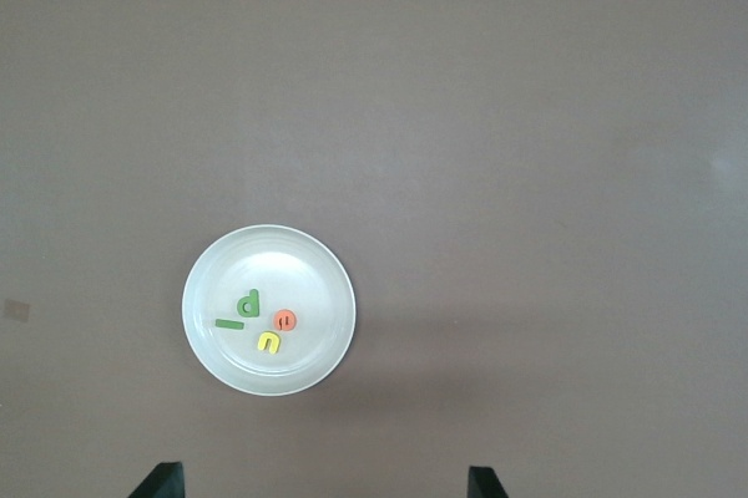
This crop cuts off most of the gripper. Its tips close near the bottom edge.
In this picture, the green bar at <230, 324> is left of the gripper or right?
Hmm, left.

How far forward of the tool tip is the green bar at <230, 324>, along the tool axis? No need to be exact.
41cm or so.

